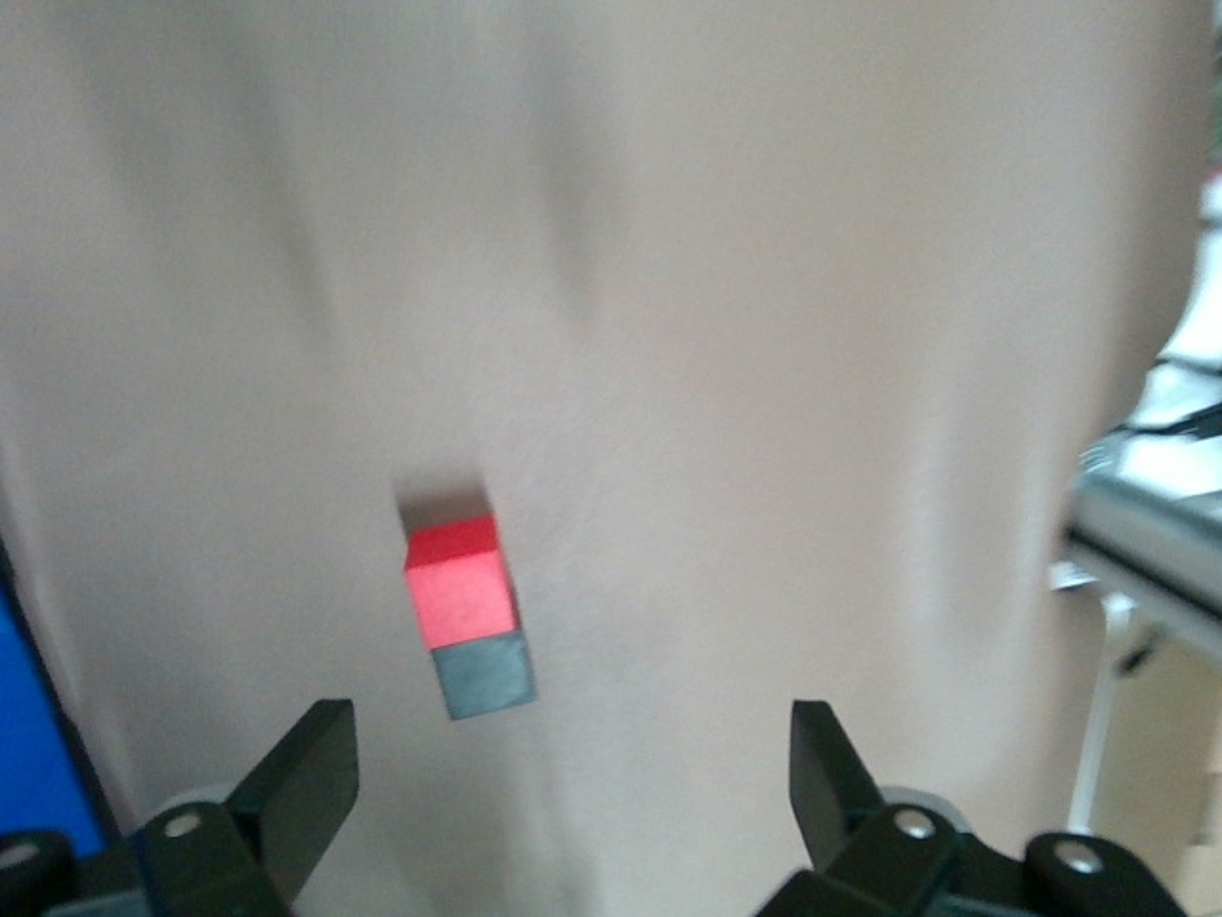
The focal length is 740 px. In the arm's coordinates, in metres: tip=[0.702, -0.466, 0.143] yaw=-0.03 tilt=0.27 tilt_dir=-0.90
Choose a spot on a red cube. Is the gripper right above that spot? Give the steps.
Red cube: pixel (459, 581)
Spot straight below the gripper: (529, 521)
Gap right in the picture: about -0.027 m
Gap up in the picture: about -0.004 m
Picture right, in the arm's axes = (cos(yaw), sin(yaw)) = (cos(-0.03), sin(-0.03)) = (1.000, -0.030)
Picture up, in the arm's axes = (-sin(yaw), cos(yaw)) = (0.030, 1.000)
Move = gap right * picture right + gap up * picture up = -0.027 * (1.000, -0.030) + (-0.004) * (0.030, 1.000) = (-0.027, -0.003) m
Target = tip + move = (0.702, -0.466) + (-0.027, -0.003) = (0.675, -0.469) m
Distance to move = sqrt((-0.027)^2 + (-0.003)^2) = 0.027 m
Lined up (within 0.02 m)? 0.027 >= 0.02, so no
